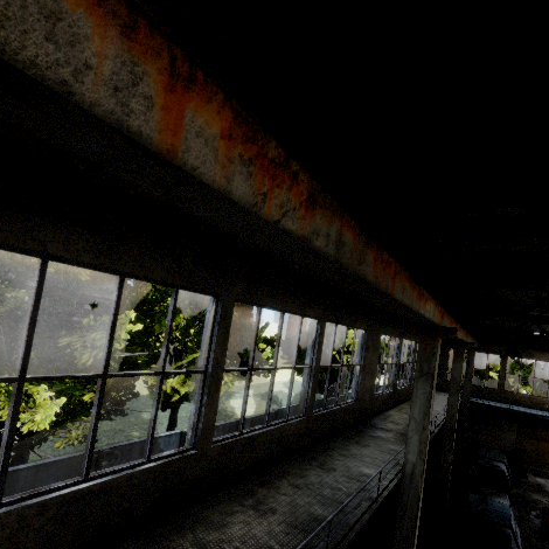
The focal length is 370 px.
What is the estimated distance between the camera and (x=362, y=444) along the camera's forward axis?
10755 millimetres

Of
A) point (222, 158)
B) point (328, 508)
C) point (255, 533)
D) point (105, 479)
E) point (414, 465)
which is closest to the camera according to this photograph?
point (222, 158)

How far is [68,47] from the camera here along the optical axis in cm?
126

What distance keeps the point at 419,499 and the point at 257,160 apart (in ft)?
30.1

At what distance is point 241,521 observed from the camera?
18.8 feet

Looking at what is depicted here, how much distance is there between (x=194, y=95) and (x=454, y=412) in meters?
17.8

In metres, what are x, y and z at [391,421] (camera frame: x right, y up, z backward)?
(4.91, -6.09, -14.59)

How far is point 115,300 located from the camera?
16.2 ft

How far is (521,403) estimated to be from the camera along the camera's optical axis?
81.4ft

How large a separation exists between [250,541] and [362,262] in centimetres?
450

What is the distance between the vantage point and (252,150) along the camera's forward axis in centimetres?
204

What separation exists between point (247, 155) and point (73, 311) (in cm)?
1032

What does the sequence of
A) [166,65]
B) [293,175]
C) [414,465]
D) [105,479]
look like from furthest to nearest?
[414,465]
[105,479]
[293,175]
[166,65]

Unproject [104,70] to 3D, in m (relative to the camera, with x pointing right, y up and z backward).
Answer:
(-0.54, 0.66, -1.36)

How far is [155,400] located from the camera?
5.52m

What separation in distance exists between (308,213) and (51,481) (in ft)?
32.7

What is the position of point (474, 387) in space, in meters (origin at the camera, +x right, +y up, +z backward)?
(15.49, -8.68, -26.64)

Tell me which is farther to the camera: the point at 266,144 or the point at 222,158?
the point at 266,144

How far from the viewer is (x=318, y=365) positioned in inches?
390

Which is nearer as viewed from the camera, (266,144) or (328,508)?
(266,144)

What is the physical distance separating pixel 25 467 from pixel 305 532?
21.9 ft

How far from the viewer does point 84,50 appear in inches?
51.3

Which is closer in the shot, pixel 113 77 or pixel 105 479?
pixel 113 77
